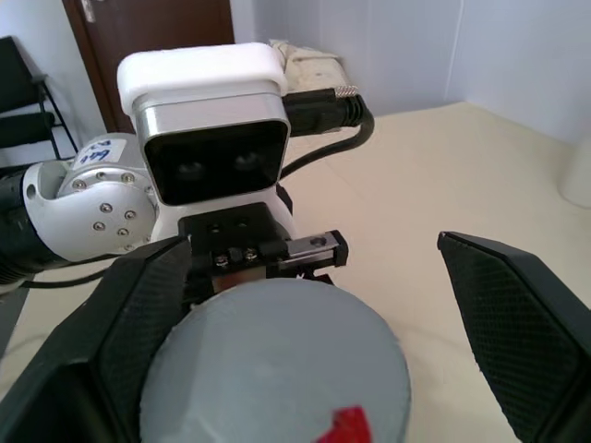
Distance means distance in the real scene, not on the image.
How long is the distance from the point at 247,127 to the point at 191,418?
0.073 meters

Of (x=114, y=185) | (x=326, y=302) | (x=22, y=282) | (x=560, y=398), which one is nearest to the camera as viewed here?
(x=560, y=398)

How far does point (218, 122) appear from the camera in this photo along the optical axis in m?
0.099

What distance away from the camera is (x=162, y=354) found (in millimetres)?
70

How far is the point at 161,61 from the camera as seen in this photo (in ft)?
0.323

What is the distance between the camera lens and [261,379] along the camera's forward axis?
2.63 inches

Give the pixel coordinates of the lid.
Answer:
(276, 370)

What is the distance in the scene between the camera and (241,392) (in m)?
0.065

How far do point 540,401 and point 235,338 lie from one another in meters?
0.057

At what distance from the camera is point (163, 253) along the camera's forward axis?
0.080 meters

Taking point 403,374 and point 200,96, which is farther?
point 200,96

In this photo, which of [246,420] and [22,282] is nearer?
[246,420]

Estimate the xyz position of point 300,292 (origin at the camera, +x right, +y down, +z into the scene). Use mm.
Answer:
(2, 16, 82)

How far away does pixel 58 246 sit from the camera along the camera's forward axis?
0.622ft

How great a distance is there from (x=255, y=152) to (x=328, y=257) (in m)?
0.049

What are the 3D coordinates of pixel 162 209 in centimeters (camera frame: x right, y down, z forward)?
(-4.9, -0.4, 14.1)

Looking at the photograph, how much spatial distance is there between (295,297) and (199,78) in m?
0.064

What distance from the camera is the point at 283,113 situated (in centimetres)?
10.6
